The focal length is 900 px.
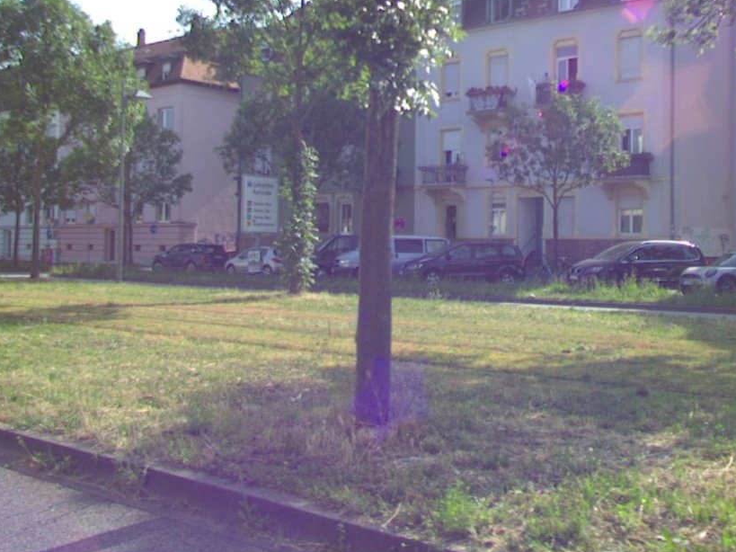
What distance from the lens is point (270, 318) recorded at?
1679cm

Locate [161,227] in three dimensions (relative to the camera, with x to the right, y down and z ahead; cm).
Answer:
(-1392, -332, 6199)

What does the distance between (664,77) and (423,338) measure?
28503 millimetres

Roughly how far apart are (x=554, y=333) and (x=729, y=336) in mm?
2613

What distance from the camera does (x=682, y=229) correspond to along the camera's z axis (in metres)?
37.1

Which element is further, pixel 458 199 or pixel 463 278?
pixel 458 199

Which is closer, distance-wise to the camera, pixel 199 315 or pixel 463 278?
pixel 199 315

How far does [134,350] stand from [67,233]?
62.0 meters

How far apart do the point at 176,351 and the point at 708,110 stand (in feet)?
113

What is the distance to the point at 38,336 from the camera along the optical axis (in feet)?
42.5

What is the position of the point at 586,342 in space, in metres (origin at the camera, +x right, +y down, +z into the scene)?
(3.03, 0.90, 12.27)

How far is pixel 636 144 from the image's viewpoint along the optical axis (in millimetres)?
38843

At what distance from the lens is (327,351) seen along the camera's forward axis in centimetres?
1147

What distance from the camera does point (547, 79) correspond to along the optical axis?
40.8m

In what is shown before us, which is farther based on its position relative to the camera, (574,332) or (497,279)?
(497,279)

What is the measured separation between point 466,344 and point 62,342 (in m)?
5.42

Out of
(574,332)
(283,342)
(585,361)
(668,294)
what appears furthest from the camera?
(668,294)

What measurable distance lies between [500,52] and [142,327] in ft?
105

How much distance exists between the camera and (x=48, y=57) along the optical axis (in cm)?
2959

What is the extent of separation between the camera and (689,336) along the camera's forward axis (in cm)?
1316

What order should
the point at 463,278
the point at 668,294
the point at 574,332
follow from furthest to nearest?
the point at 463,278 → the point at 668,294 → the point at 574,332

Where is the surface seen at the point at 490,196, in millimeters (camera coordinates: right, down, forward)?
(6040, -3779, 43516)

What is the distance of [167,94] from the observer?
61203 millimetres
